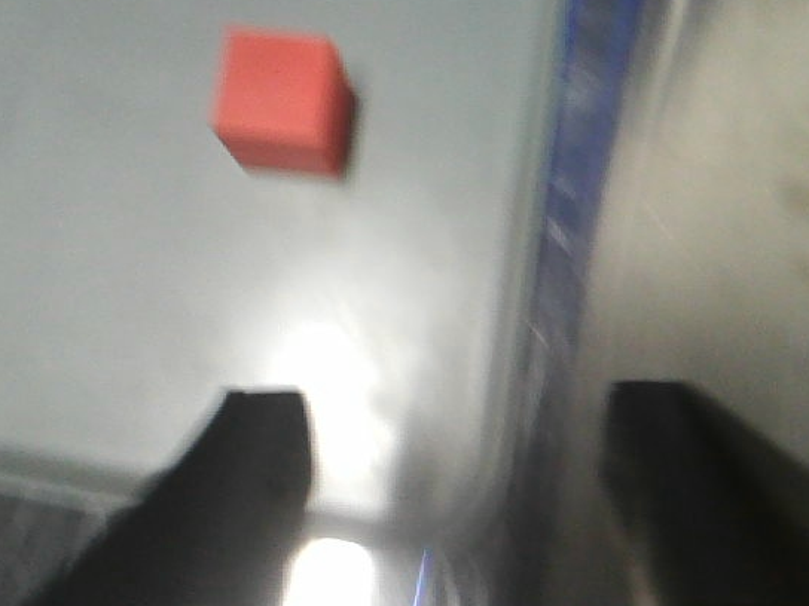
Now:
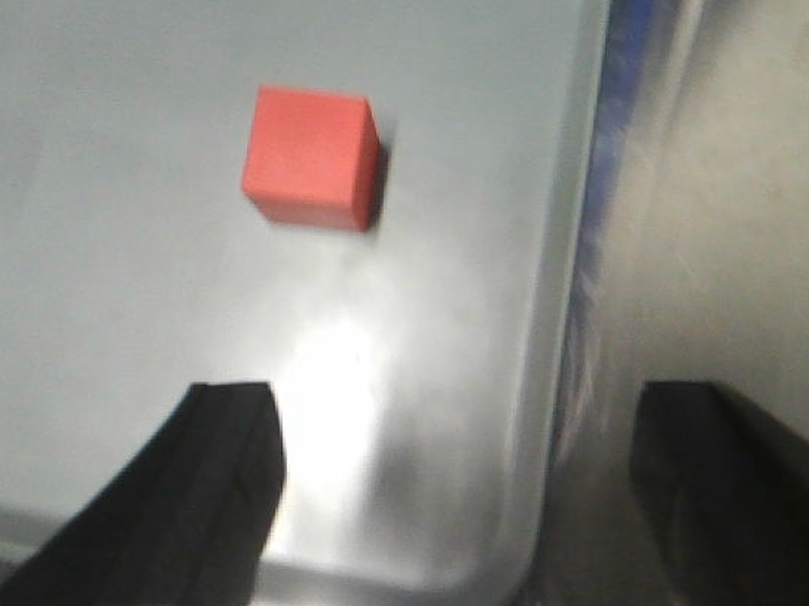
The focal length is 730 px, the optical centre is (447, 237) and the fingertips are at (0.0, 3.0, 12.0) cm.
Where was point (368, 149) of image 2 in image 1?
[336, 93]
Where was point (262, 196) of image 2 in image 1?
[233, 135]
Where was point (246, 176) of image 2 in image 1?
[216, 114]
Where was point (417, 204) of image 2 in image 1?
[388, 152]
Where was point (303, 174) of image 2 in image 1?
[272, 113]
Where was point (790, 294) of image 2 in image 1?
[752, 239]
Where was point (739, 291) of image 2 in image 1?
[704, 238]
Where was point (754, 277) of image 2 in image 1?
[718, 223]
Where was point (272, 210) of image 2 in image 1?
[245, 152]
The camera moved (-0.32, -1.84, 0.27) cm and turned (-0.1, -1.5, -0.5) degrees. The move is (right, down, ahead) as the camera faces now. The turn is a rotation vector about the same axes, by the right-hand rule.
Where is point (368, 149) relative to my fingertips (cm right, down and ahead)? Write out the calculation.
Same point in image 1: (336, 93)
Lens distortion: small
Corrected for the turn = (336, 93) rotated by (0.1, 1.5, 0.5) degrees = (357, 91)
Disparity in y = 91 − 149 = -58 px
Pixels from centre = 91 − 237 = -146 px
Depth = (focal length × move down − pixels from centre × move ahead) / disparity = (730 × (-1.84) − (-146) × 0.27) / (-58) = (-1343.2 − (-39.42)) / (-58) = -1303.78 / (-58) = 22.5 cm
Right of the camera = (x − centre x) × depth / focal length = (368 − 447) × 22.5 / 730 = -2.4 cm
Down from the camera = (y − centre y) × depth / focal length = (149 − 237) × 22.5 / 730 = -2.7 cm
Offset = (right, down, depth) − fingertips = (-2.4, -2.7, 22.5) − (0.0, 3.0, 12.0) = (-2.4, -5.7, 10.5) cm
Between the fingers? no
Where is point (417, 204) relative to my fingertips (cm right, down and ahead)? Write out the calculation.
Same point in image 1: (388, 152)
Lens distortion: small
Corrected for the turn = (388, 152) rotated by (0.1, 1.5, 0.5) degrees = (408, 150)
Disparity in y = 150 − 204 = -54 px
Pixels from centre = 150 − 237 = -87 px
Depth = (focal length × move down − pixels from centre × move ahead) / disparity = (730 × (-1.84) − (-87) × 0.27) / (-54) = (-1343.2 − (-23.49)) / (-54) = -1319.71 / (-54) = 24.4 cm
Right of the camera = (x − centre x) × depth / focal length = (417 − 447) × 24.4 / 730 = -1.0 cm
Down from the camera = (y − centre y) × depth / focal length = (204 − 237) × 24.4 / 730 = -1.1 cm
Offset = (right, down, depth) − fingertips = (-1.0, -1.1, 24.4) − (0.0, 3.0, 12.0) = (-1.0, -4.1, 12.4) cm
Between the fingers? no
